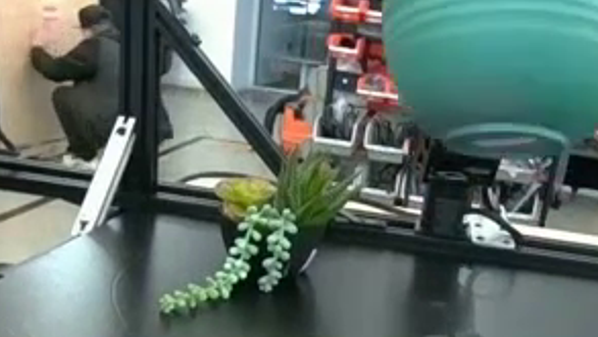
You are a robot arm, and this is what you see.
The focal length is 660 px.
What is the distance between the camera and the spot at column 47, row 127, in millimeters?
Approx. 3917 mm
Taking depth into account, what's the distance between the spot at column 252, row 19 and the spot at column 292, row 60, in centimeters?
Approx. 40.9 cm
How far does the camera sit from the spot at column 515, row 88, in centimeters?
Approx. 31.6 cm
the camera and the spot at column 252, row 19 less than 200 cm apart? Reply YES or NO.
NO
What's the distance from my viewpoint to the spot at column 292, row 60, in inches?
Approx. 200.1 in
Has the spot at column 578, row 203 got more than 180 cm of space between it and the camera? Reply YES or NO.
YES
